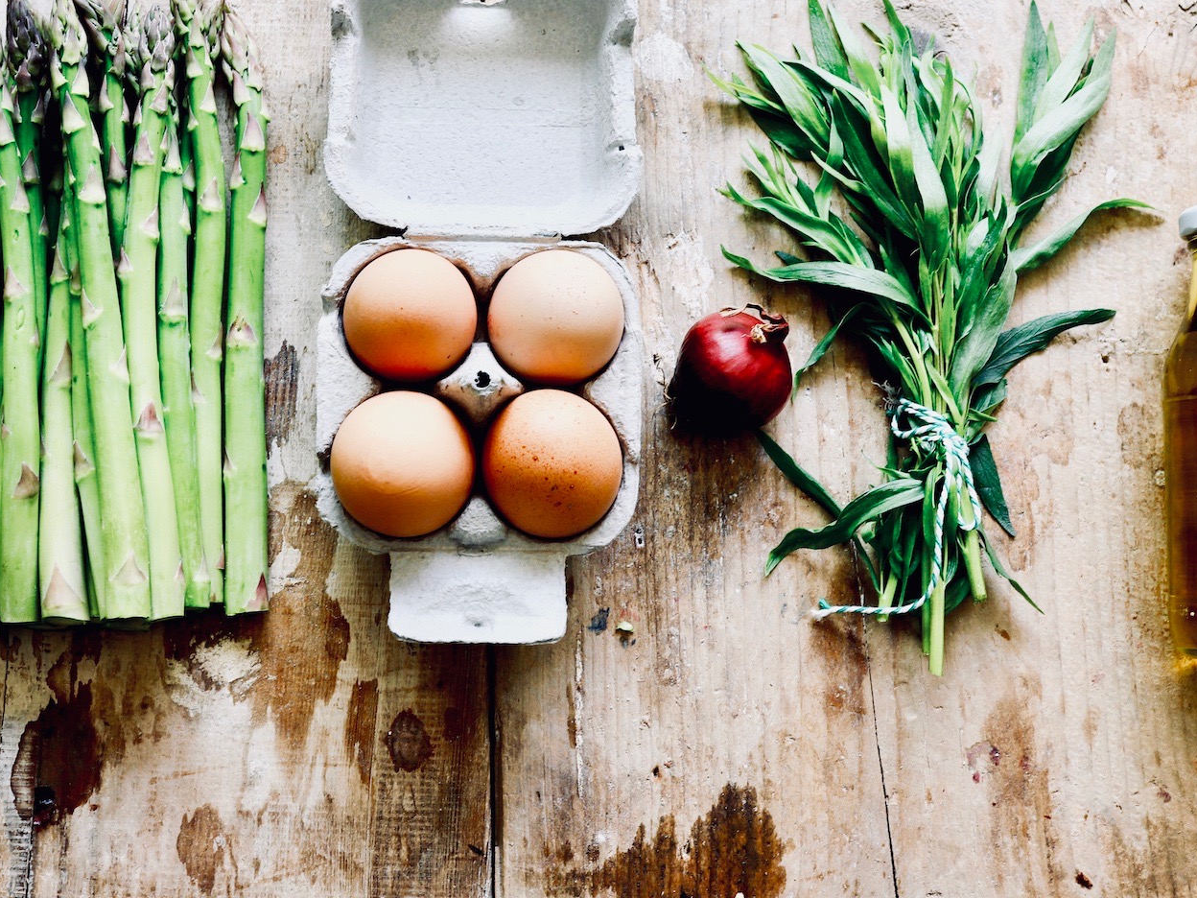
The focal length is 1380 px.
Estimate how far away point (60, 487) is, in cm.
44.3
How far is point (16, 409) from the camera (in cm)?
44.4
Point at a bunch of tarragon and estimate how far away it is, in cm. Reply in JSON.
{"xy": [917, 276], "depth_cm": 45.8}
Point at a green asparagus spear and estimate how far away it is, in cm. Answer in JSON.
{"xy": [104, 337], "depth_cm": 44.2}
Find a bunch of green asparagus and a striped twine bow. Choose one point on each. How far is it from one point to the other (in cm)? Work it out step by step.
Bunch of green asparagus: at (100, 320), depth ≈ 44.1 cm
Striped twine bow: at (954, 473), depth ≈ 44.4 cm
Gap across the image ≈ 27.9 cm
Depth gap = 44.4 - 44.1 = 0.3 cm
Straight-line distance = √(gap across the image² + depth gap²) = √(27.9² + 0.3²) = 27.9 cm
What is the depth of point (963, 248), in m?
0.453
